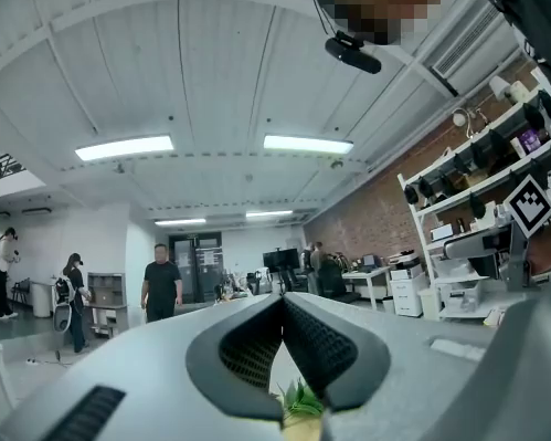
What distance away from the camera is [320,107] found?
5.801 ft

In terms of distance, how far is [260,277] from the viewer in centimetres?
307.9

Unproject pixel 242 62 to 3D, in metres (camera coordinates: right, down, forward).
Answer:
(-0.319, -1.440, 1.146)

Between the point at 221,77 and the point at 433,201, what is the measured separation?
2880 millimetres

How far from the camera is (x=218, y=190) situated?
3498 mm

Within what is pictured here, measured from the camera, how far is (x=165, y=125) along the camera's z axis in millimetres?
1639

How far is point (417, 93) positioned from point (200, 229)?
19.914ft

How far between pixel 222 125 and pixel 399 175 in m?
2.409

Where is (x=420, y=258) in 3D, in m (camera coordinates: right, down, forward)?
(2.373, 0.660, 2.207)

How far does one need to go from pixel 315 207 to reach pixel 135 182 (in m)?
4.505

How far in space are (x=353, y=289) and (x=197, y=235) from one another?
188.78 inches

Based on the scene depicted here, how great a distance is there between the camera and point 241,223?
5.456 metres

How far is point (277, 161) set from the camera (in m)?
2.629

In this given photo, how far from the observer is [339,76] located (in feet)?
4.454

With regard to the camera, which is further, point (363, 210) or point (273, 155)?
point (363, 210)

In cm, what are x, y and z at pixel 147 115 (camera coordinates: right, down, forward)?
(-148.2, -117.2, 143.3)

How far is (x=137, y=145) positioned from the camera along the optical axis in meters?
1.341

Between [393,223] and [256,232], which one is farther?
[256,232]

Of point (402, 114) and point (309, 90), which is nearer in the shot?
point (309, 90)

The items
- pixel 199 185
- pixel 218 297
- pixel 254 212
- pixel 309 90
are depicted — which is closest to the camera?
pixel 309 90

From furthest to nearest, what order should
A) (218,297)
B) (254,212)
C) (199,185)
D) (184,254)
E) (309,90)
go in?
(184,254), (254,212), (199,185), (218,297), (309,90)

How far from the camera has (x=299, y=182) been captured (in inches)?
143.88

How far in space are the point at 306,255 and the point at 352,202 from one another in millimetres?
1767
